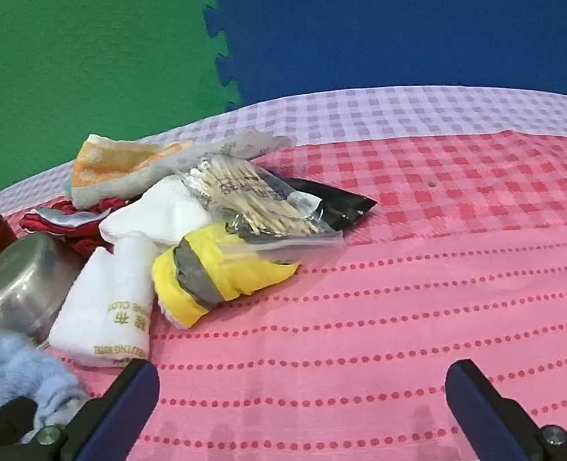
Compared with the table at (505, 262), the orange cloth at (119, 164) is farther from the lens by 0.11 meters.
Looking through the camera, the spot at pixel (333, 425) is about 0.14 meters away.
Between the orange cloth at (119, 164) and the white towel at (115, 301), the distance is 0.16 meters.
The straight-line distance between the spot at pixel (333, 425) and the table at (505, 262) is 0.15 meters.
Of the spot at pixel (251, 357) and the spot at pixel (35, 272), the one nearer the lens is the spot at pixel (251, 357).
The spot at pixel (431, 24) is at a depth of 0.38 meters.
